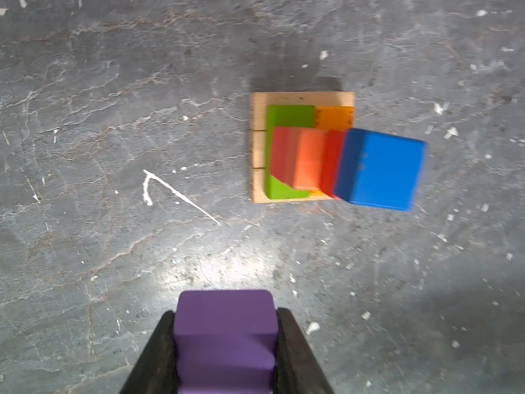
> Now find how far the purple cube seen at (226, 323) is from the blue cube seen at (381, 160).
3.4 inches
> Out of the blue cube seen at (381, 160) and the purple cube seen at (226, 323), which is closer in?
the purple cube
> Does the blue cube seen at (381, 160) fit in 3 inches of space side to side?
yes
